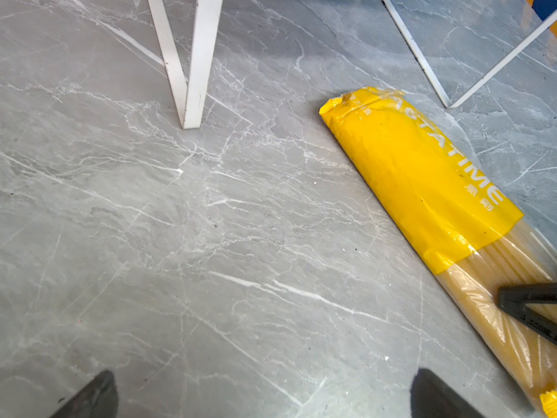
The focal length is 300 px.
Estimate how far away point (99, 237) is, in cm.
17.1
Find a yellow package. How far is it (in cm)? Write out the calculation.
Pixel: (483, 250)
Edge pixels: (440, 282), (521, 219)
Span in the image = sqrt((521 - 440)**2 + (282 - 219)**2) = 103 px
Real span ~ 7.4 cm
Depth = focal length * real span / span in the image = 300 * 7.4 / 103 = 21.6 cm
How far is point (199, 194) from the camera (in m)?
0.200
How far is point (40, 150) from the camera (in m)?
0.180
